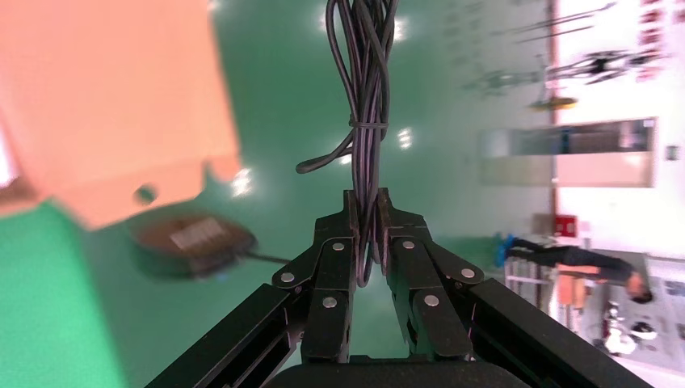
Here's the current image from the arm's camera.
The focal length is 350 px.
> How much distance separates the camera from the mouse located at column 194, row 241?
roughly 532 mm
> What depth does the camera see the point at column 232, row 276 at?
roughly 590 mm
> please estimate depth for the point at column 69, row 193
roughly 365 mm
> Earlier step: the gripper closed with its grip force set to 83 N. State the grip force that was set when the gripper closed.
83 N
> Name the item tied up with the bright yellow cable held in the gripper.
The held cable is dark, not yellow.
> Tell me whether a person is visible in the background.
Yes, there is a person in the background on the right.
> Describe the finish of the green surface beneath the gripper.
Smooth and glossy, with bright light reflections.
